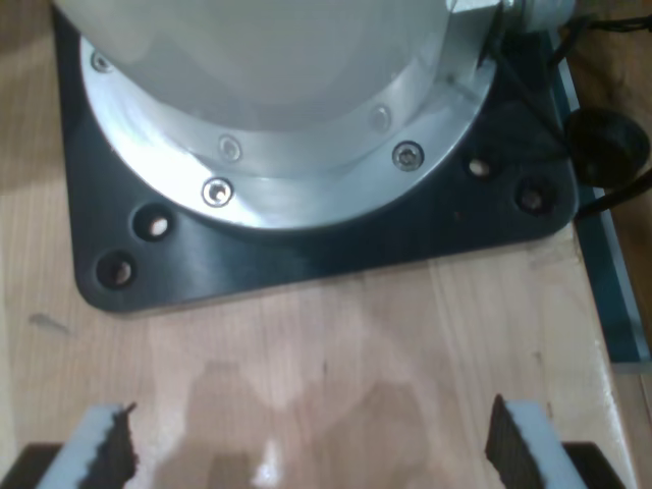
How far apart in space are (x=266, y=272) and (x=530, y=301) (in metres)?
0.076

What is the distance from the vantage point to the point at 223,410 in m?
0.177

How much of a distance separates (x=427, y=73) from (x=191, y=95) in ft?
0.208

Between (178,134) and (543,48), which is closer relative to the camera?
(178,134)

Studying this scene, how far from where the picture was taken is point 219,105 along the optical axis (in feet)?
0.440

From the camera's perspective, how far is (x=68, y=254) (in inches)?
7.44

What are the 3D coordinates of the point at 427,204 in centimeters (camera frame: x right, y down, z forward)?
(2.9, -1.3, 17.9)

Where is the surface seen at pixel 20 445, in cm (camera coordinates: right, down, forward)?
(-8.8, 5.6, 17.9)

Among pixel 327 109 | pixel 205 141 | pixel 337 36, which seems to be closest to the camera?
pixel 337 36

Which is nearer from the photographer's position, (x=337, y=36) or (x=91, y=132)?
(x=337, y=36)

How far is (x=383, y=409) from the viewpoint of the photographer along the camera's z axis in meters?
0.174

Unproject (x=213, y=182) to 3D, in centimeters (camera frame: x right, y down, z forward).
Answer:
(-3.2, -1.8, 17.3)

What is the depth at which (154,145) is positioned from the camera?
0.576ft

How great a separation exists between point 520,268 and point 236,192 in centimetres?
8.3

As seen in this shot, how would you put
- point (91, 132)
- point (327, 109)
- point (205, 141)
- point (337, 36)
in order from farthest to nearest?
point (91, 132)
point (205, 141)
point (327, 109)
point (337, 36)

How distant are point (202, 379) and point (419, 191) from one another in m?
0.083

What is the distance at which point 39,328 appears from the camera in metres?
0.185

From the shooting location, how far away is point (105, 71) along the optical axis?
0.182 m

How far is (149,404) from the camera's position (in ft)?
0.585

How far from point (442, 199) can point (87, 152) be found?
0.352ft

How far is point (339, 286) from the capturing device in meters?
0.181

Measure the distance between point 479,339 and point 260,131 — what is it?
0.274 feet
